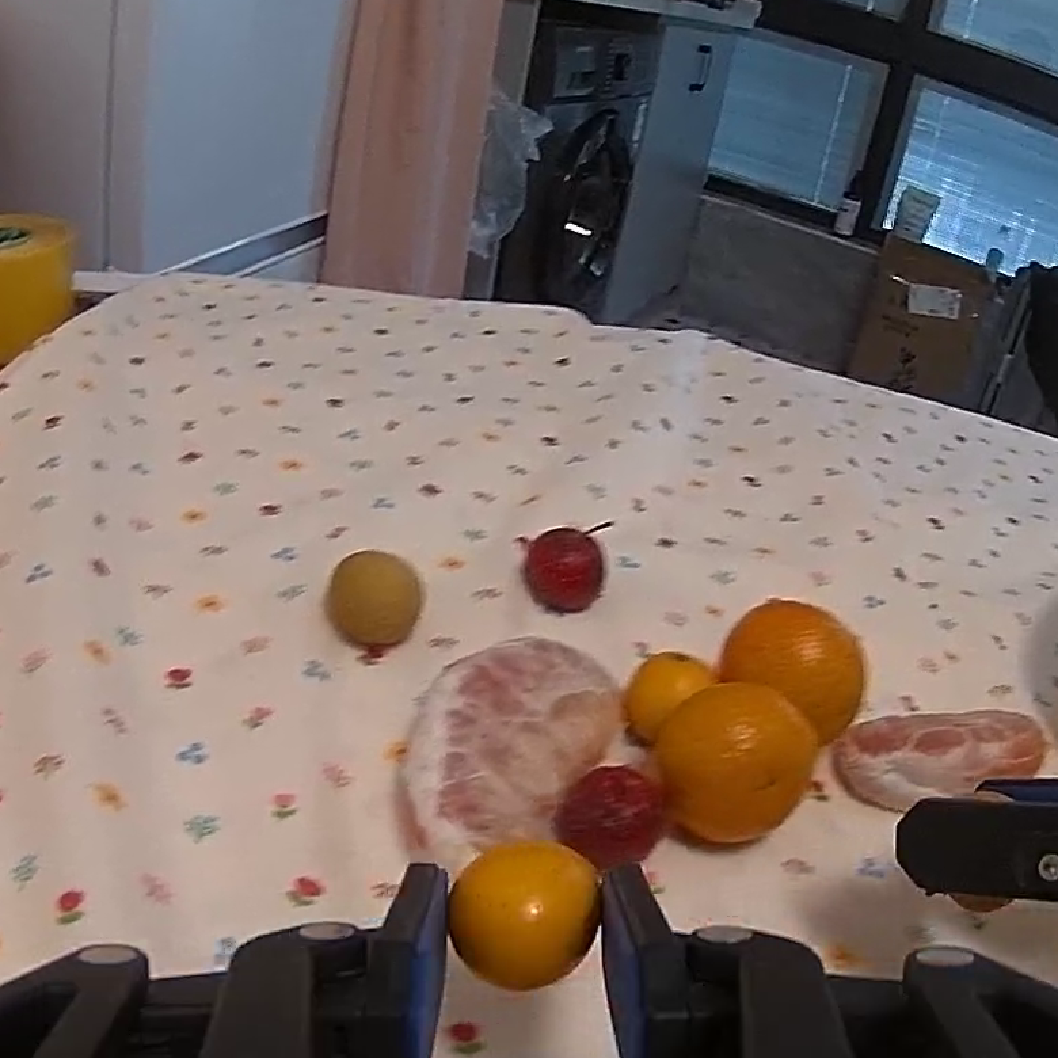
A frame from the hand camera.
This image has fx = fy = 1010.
Given the red fruit at pixel (611, 818) and the olive-green fruit at pixel (377, 592), the farther one from the lens is the olive-green fruit.
The distance between the camera and the peeled pomelo wedge at pixel (528, 714) comes out to 0.25 metres.
